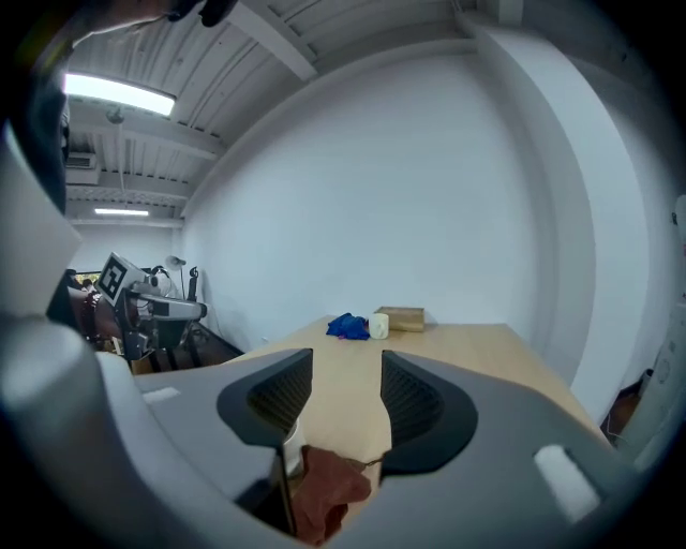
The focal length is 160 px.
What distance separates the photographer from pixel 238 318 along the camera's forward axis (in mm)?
1745

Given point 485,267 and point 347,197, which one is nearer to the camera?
point 485,267

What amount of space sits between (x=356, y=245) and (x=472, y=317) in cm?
68.3

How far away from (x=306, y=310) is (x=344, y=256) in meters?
0.50

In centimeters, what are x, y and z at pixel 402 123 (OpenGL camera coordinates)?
(32.0, 80.9, -68.1)

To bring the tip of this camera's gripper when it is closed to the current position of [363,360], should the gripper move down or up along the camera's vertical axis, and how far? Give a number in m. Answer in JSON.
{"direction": "down", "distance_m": 0.242}

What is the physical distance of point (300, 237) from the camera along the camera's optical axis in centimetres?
110.0

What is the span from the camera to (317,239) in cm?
101.9

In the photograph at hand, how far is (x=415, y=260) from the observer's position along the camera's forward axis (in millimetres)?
734

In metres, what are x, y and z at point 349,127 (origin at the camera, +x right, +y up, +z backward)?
(0.037, 0.919, -0.835)

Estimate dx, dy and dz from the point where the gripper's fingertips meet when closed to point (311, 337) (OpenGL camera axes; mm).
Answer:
(-141, -247, -586)

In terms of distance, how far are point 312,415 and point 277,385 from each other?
0.33m

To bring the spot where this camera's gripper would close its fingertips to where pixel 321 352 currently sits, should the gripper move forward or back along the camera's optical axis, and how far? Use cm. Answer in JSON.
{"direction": "forward", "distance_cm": 45.4}

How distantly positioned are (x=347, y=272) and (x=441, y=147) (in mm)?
826

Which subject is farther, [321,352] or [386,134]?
[386,134]

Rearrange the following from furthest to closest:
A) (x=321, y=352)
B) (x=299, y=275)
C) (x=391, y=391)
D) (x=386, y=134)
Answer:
(x=299, y=275) → (x=386, y=134) → (x=321, y=352) → (x=391, y=391)

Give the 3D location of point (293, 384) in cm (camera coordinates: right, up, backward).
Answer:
(-3.0, -6.7, -8.2)

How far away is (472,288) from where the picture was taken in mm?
604

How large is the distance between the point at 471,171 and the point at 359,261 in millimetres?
714

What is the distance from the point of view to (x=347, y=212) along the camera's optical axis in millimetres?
897

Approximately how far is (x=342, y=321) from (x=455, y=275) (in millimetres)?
559

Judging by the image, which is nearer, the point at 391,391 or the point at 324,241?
the point at 391,391

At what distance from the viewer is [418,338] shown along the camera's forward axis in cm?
59.8

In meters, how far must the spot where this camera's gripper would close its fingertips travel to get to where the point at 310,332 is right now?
0.70

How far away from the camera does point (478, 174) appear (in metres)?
0.54

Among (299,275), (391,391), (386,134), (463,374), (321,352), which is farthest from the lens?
(299,275)

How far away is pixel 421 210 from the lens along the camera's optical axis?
27.41 inches
